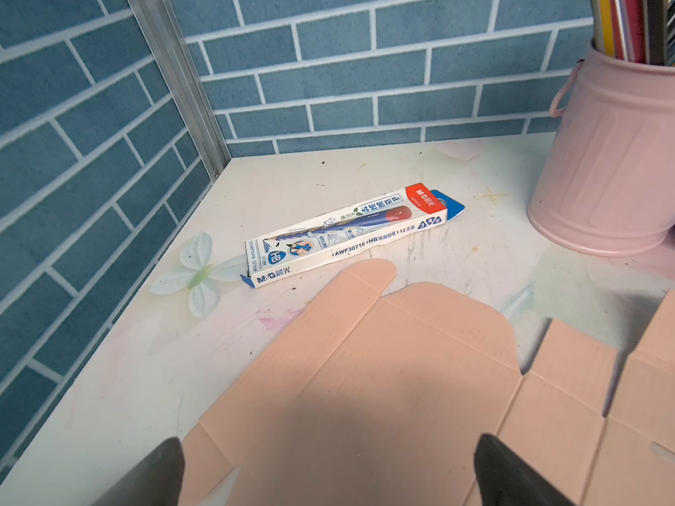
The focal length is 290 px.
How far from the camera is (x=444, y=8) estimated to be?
1.124 feet

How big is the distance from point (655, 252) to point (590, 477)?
176 mm

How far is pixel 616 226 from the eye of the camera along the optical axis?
8.56 inches

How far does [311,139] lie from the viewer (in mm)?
461

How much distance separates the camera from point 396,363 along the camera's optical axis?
0.640 ft

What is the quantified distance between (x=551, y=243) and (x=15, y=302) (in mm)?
441

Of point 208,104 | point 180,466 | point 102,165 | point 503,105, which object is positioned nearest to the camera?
point 180,466

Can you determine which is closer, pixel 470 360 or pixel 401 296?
pixel 470 360

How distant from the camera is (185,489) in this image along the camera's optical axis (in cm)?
15.8

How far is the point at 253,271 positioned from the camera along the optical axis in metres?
0.256

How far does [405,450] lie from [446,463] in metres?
0.022

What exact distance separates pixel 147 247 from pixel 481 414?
1.272ft

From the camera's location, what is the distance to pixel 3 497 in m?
0.167

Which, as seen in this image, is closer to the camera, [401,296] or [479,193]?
[401,296]

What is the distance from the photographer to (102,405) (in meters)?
0.203

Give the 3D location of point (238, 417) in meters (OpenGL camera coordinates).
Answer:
(-0.065, -0.101, -0.184)

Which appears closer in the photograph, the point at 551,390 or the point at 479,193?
the point at 551,390

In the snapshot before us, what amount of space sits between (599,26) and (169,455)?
0.287 meters

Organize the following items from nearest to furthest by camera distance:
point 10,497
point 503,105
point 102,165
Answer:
point 10,497 → point 102,165 → point 503,105

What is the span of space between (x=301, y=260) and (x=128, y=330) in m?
0.162

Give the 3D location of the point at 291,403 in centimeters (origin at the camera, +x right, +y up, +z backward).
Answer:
(-3.1, -9.2, -18.6)

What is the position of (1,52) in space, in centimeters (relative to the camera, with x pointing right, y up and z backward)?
(-26.3, 14.7, -23.5)

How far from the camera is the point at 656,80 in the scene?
0.554 feet
